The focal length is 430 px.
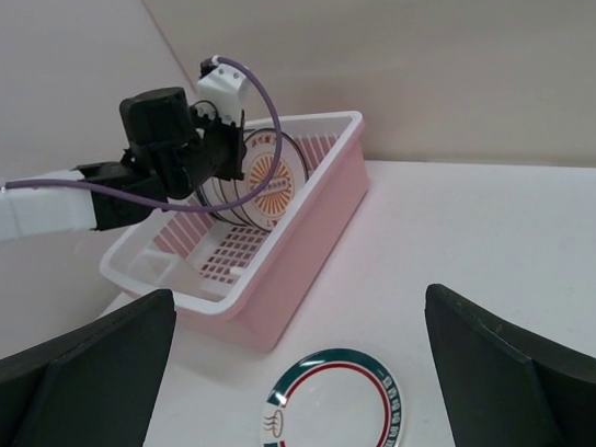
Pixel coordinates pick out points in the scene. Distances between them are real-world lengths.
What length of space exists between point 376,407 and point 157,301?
430 mm

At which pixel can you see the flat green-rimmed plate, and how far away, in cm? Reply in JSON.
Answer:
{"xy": [329, 439], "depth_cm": 49.1}

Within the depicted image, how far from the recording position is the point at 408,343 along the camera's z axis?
0.55 meters

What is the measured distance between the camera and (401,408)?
475 millimetres

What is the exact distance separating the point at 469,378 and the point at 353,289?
54.7cm

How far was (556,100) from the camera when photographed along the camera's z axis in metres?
0.62

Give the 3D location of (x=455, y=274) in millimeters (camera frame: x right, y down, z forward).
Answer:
(219, 71, 593)

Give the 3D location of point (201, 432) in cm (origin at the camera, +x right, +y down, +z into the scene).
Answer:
(-12.9, 27.8, 56.9)

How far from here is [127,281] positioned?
2.045 feet

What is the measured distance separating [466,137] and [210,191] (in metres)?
0.44

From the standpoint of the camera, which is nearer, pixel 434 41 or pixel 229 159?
pixel 229 159

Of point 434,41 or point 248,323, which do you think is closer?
point 248,323

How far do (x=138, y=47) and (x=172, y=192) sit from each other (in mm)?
561

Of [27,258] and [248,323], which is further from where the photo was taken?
[27,258]

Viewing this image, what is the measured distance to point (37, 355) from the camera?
9.0 cm

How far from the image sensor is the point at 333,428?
497 mm

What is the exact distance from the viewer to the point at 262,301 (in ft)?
1.88

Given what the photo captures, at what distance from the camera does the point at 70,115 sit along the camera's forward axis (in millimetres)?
825
